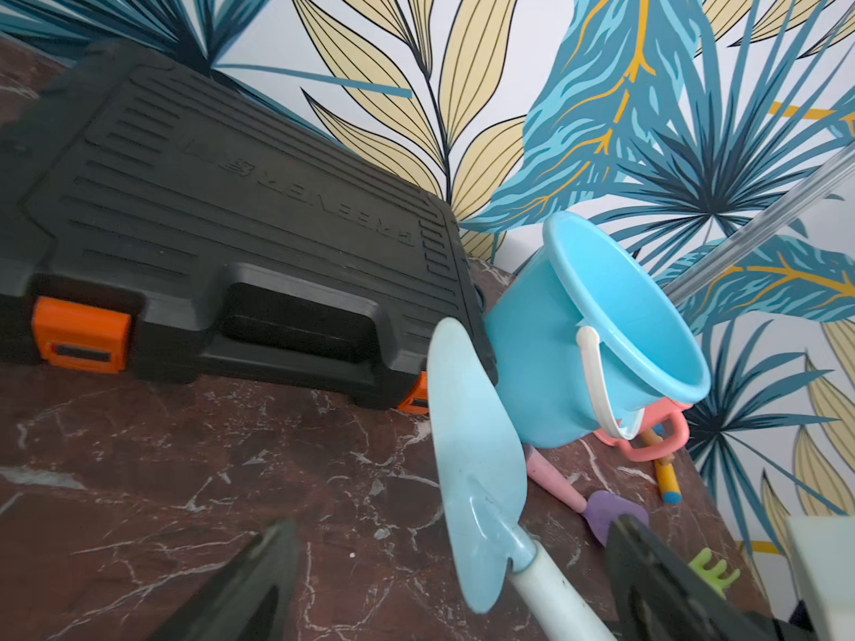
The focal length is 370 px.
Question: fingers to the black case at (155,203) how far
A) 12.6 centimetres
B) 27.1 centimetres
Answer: B

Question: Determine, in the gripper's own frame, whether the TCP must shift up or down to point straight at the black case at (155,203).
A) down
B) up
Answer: B

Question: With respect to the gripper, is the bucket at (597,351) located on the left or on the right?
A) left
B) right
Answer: B

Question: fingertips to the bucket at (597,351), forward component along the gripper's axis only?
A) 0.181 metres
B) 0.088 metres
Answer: A

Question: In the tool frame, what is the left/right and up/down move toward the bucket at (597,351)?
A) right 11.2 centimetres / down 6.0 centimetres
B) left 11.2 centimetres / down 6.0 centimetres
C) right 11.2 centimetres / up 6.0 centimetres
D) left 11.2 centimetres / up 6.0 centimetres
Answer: A

